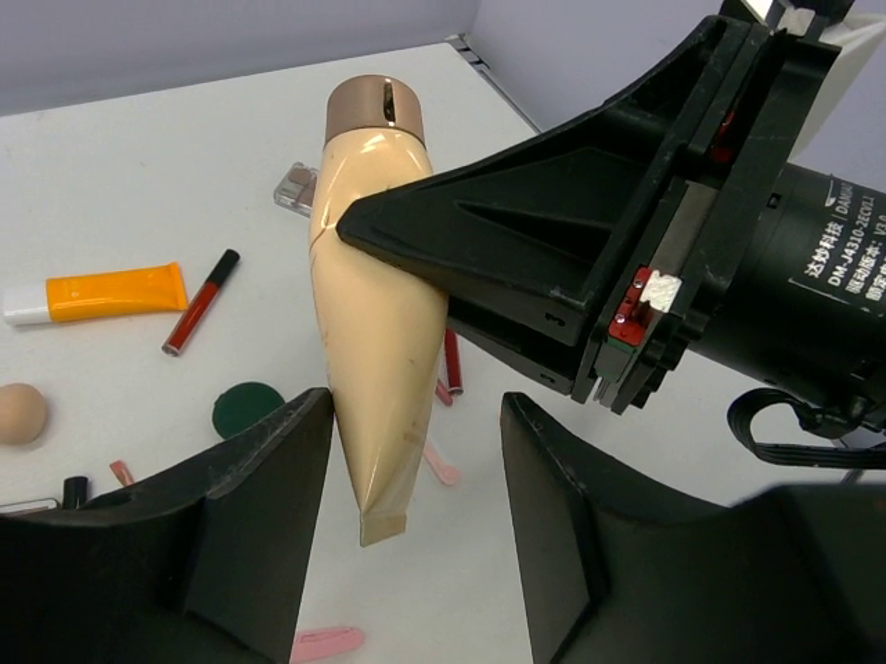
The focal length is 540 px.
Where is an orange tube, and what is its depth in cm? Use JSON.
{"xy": [112, 293], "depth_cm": 39.7}
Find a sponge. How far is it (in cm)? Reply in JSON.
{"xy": [21, 412], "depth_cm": 32.7}
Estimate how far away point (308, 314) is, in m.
0.45
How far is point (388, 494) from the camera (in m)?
0.14
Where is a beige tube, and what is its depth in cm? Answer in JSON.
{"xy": [375, 318], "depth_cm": 14.7}
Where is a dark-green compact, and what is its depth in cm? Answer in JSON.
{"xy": [247, 410], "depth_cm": 39.1}
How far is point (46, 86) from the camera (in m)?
0.50
